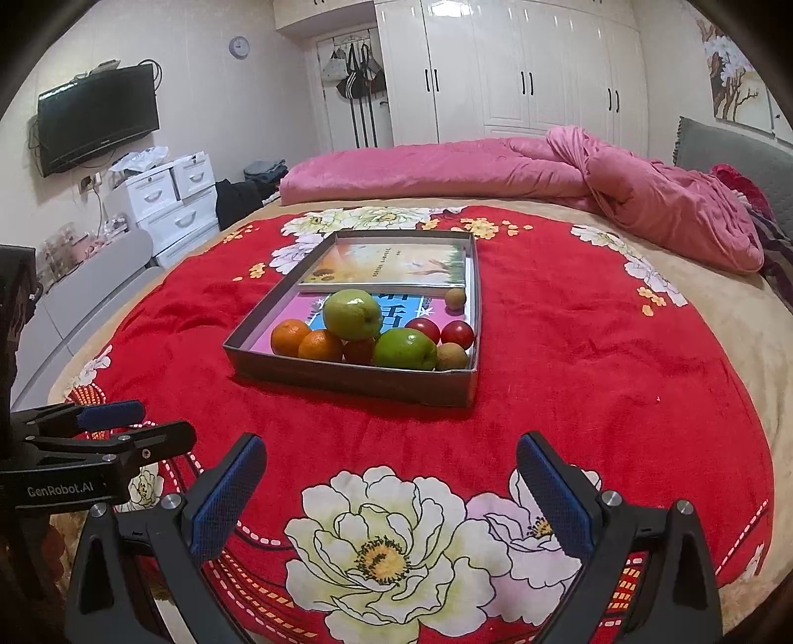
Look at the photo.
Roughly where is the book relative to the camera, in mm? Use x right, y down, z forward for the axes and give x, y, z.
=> [-1, -114, 403]
